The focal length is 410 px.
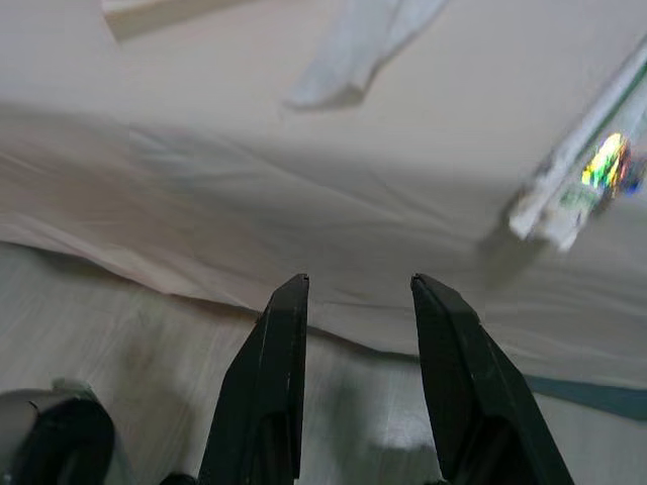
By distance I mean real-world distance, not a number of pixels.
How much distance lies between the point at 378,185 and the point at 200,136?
0.09 meters

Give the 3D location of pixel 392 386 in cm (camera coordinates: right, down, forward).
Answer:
(8.7, 19.0, 53.1)

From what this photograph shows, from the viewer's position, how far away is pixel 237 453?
0.200 feet

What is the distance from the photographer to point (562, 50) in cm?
17.1

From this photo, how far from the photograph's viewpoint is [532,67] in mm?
170

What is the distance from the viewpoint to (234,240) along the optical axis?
0.865ft

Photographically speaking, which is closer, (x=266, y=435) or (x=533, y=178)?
(x=266, y=435)

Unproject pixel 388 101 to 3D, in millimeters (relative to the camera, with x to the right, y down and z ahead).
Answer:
(28, -60, 179)

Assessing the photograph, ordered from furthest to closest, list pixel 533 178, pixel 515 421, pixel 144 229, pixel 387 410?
1. pixel 387 410
2. pixel 144 229
3. pixel 533 178
4. pixel 515 421

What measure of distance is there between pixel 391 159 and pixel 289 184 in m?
0.05

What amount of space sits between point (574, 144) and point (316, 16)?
13.5 cm

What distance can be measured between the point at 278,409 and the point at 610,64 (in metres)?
0.18

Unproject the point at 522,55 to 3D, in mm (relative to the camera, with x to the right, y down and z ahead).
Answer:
(84, -78, 173)

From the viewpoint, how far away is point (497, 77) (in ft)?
0.56

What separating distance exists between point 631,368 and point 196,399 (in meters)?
0.50

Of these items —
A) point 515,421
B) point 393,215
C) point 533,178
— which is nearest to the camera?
point 515,421

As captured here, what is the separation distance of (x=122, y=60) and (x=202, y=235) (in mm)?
112

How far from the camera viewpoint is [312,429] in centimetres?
51.8

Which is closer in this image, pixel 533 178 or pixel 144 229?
pixel 533 178

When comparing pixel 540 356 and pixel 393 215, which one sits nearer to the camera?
pixel 393 215

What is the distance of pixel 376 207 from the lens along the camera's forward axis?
191 mm

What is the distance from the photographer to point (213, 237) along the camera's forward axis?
27.0 centimetres

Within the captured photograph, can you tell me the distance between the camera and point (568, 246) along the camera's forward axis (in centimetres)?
16.5
